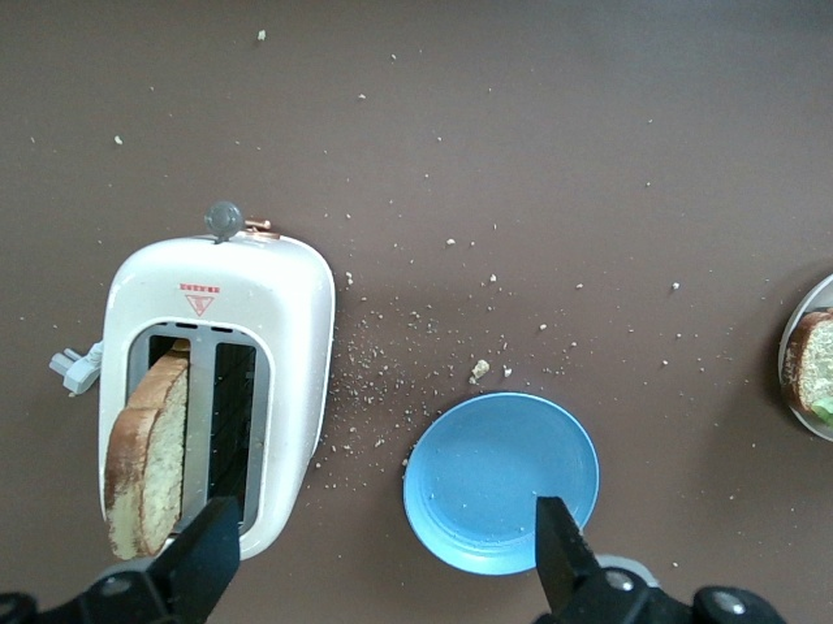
### Would a rightward sideways sweep of the gripper, in the camera's view, be the direction that could clip the white toaster?
A) no B) yes
A) no

### To approach the white toaster from its side facing toward the gripper, should you come in from the right or left, in the camera's view?
A) left B) right
B) right

